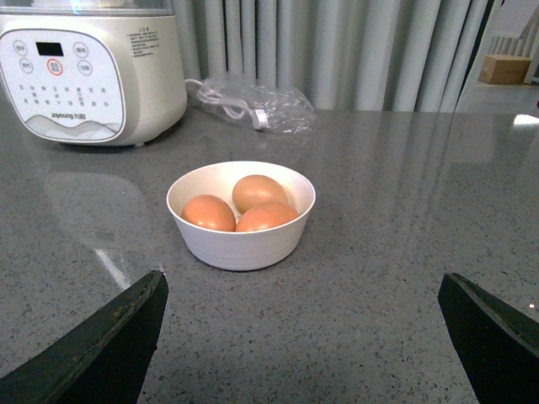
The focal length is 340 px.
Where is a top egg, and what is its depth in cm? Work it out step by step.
Position in the image: (255, 189)
Edge pixels: (232, 197), (281, 185)
Size in pixels = sqrt((281 - 232)^2 + (197 - 185)^2) = 50 px
Real size ≈ 4.4 cm
Distance = focal length * real size / size in pixels = 340 * 4.4 / 50 = 29.9 cm
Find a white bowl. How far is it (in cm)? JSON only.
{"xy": [227, 250], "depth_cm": 23.2}
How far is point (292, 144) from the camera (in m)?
0.499
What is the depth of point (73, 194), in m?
0.358
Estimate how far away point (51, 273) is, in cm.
25.1
